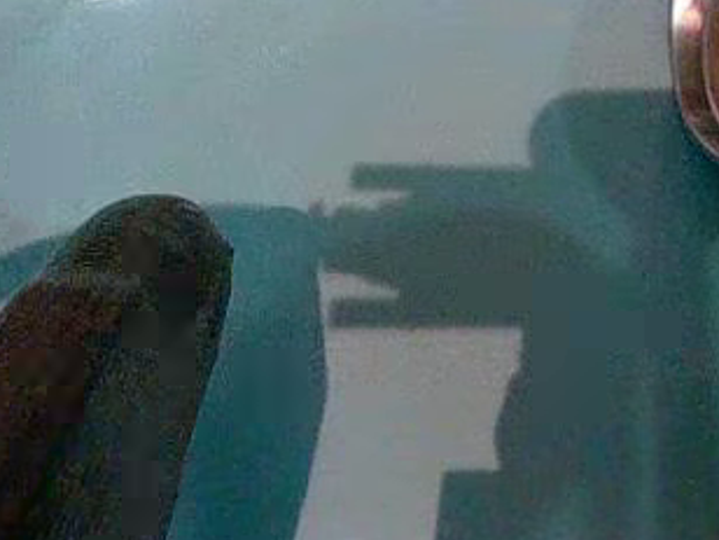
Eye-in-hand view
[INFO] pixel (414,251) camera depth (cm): 12.0
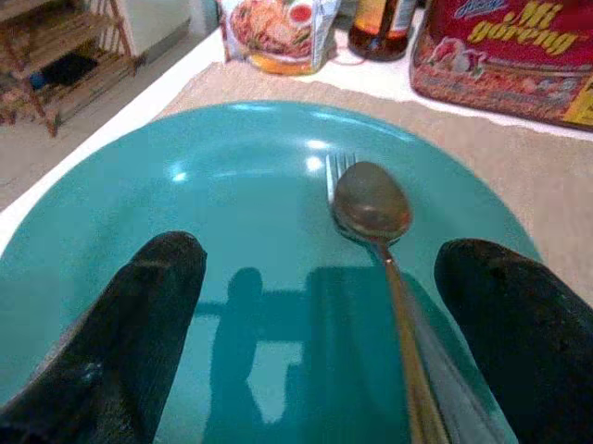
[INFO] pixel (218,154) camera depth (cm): 21.8
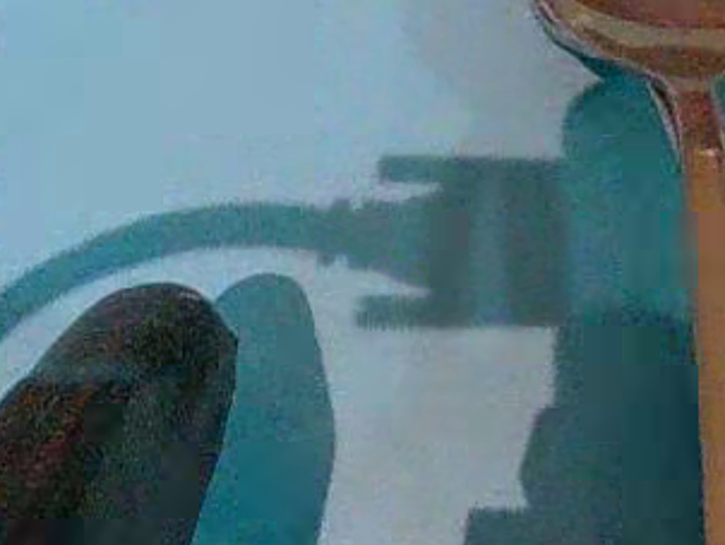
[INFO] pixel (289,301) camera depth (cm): 12.0
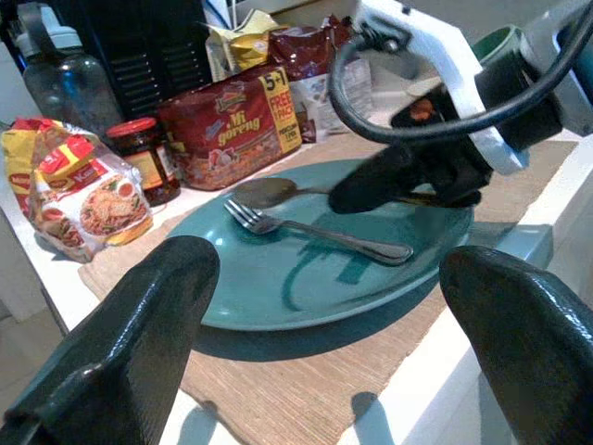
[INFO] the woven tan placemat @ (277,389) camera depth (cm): 19.7
